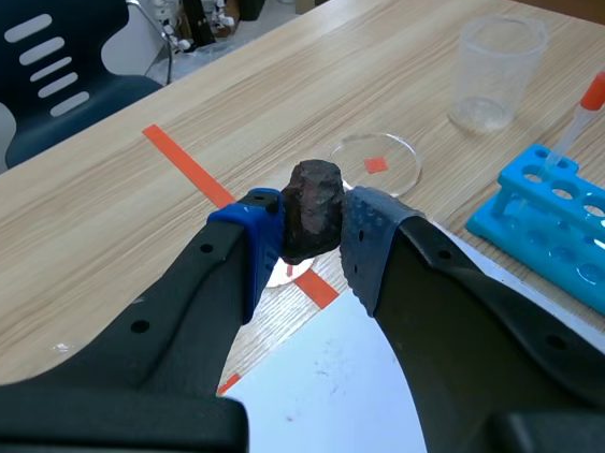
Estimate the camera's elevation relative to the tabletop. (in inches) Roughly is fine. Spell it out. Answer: Thirteen inches.
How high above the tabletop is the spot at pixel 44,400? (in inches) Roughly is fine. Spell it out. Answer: Ten inches.
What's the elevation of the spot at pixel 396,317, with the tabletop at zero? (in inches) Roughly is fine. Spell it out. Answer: Eight inches.
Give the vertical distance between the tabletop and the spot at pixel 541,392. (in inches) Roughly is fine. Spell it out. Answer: Nine inches.
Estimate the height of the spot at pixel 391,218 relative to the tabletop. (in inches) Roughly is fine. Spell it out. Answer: Nine inches.
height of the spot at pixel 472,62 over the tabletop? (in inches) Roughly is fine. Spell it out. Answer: Three inches.
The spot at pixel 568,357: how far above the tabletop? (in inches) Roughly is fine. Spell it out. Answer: Ten inches.
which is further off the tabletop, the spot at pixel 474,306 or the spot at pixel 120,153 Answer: The spot at pixel 474,306.
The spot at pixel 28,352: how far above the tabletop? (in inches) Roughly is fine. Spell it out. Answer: Zero inches.
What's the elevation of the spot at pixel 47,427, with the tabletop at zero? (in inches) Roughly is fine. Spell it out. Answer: Ten inches.
